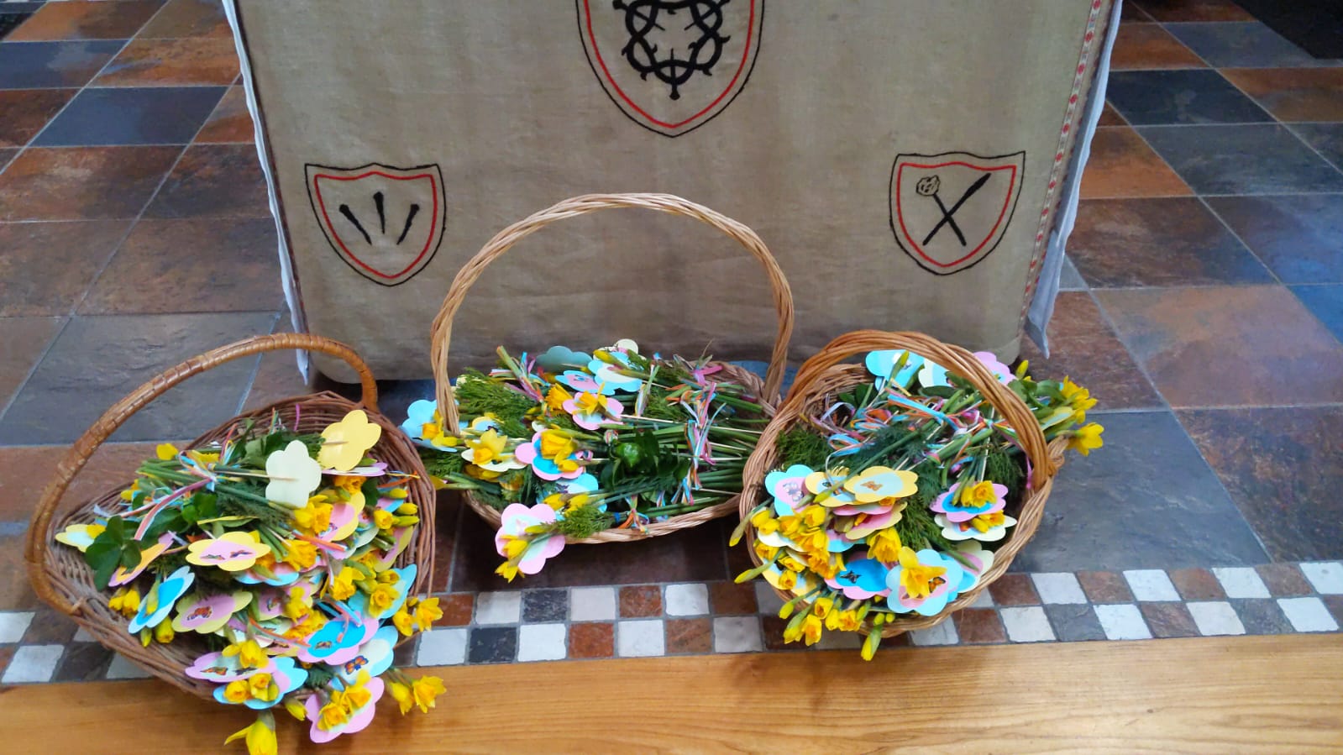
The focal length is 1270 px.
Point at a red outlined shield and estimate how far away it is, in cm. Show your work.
Position in the image: (380, 217)
Endpoints: (307, 184), (439, 242)
Span in pixels = √((439 - 307)² + (242 - 184)²) = 144 px
Actual span ≈ 18.4 cm
Depth = focal length · actual span / span in pixels = 1270 · 18.4 / 144 = 162.3 cm
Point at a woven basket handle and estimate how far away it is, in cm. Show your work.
Position in the image: (585, 207)
Endpoints: (443, 301), (773, 258)
Span in pixels = √((773 - 443)² + (301 - 258)²) = 333 px
Actual span ≈ 38.0 cm
Depth = focal length · actual span / span in pixels = 1270 · 38.0 / 333 = 144.9 cm
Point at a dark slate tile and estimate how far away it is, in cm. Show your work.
Position in the image: (1139, 505)
Endpoints: (1045, 513), (1228, 500)
Span in pixels = √((1228 - 1045)² + (513 - 500)²) = 183 px
Actual span ≈ 23.7 cm
Depth = focal length · actual span / span in pixels = 1270 · 23.7 / 183 = 164.5 cm
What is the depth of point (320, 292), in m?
1.691
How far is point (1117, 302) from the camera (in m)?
1.999
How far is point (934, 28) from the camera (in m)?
1.490
